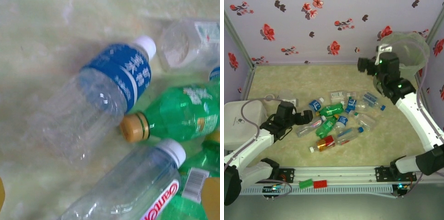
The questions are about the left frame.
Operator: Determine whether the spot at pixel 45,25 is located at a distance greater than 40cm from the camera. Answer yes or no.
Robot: no
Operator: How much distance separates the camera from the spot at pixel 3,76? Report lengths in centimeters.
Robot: 19.8cm
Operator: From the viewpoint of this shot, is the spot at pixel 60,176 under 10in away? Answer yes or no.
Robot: yes
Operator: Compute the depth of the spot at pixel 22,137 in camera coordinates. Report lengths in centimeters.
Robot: 18.8cm
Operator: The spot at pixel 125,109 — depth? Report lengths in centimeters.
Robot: 18.7cm
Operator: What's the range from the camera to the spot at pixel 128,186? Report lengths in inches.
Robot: 6.6in
